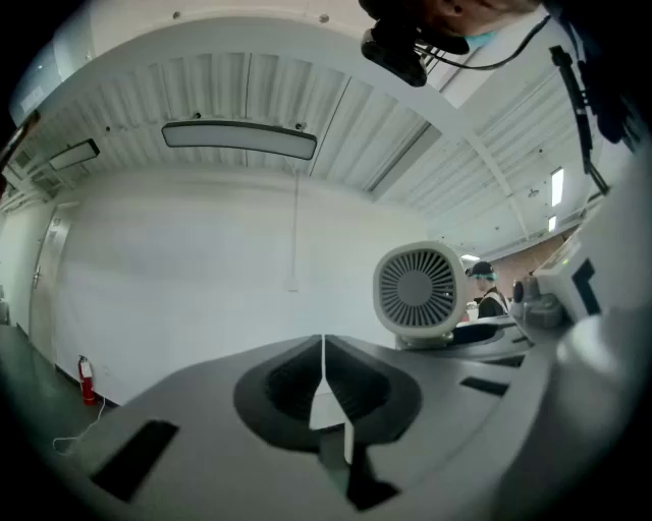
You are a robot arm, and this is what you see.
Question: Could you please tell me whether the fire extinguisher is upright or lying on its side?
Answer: Upright

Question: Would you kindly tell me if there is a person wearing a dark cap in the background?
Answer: Yes, a person wearing a dark cap is visible in the background on the right.

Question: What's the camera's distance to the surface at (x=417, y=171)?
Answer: 1.63m

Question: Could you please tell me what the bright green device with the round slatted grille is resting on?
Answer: The device with the round slatted grille is actually off-white rather than bright green, and it appears to rest on a light-coloured surface.

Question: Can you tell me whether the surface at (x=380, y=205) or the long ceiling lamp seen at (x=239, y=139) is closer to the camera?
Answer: the long ceiling lamp seen at (x=239, y=139)

